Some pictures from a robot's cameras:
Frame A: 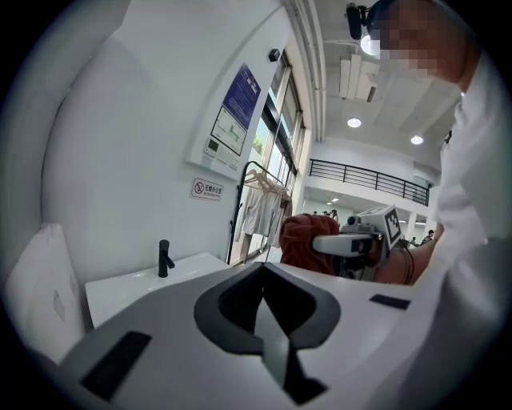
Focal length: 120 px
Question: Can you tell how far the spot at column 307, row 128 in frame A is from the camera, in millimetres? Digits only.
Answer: 4151

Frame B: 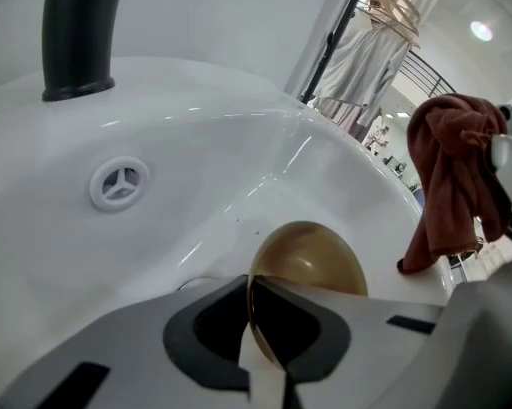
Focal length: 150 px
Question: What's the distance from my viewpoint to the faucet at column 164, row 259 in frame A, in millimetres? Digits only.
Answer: 412

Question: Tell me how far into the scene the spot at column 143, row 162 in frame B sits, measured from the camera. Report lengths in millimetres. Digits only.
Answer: 65

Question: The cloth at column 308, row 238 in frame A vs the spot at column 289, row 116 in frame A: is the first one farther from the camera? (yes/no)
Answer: no

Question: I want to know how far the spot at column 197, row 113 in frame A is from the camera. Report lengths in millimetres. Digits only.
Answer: 501

